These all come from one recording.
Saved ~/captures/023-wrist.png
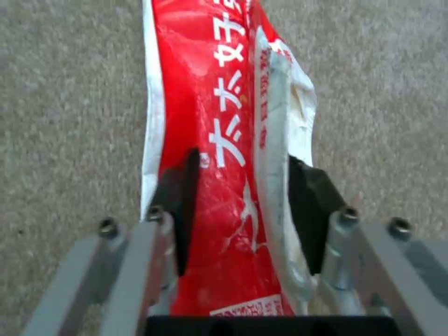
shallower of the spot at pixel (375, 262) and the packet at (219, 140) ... the spot at pixel (375, 262)
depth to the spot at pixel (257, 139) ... 11.5 centimetres
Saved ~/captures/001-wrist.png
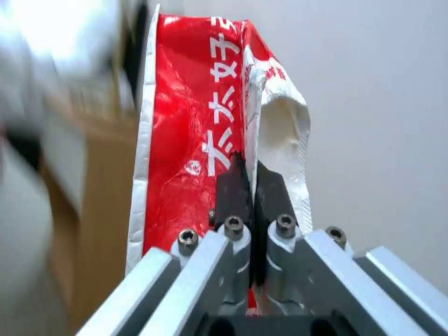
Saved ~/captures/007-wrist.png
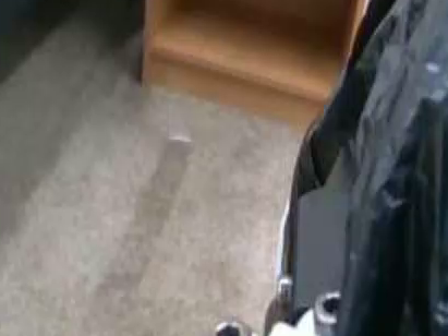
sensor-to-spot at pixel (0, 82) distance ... 100.6 centimetres
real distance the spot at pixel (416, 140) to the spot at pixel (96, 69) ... 106.1 centimetres
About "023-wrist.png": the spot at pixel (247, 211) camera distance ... 12.6 centimetres
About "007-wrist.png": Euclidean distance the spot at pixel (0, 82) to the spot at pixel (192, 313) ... 53.1 centimetres
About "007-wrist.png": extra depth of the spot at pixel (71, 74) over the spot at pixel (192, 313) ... 37.9 centimetres
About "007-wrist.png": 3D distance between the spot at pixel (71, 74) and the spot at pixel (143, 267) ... 44.0 centimetres
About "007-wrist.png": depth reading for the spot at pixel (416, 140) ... 7.1 centimetres
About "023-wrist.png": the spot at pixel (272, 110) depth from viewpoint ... 10.6 centimetres
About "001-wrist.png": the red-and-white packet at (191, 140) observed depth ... 15.4 centimetres
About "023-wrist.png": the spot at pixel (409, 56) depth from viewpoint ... 18.9 centimetres
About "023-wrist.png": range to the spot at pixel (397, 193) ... 16.2 centimetres
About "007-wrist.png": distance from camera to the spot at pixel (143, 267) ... 73.0 centimetres
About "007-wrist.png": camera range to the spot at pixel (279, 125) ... 103.3 centimetres
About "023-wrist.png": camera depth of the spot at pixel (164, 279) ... 8.1 centimetres
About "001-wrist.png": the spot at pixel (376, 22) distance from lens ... 44.5 centimetres
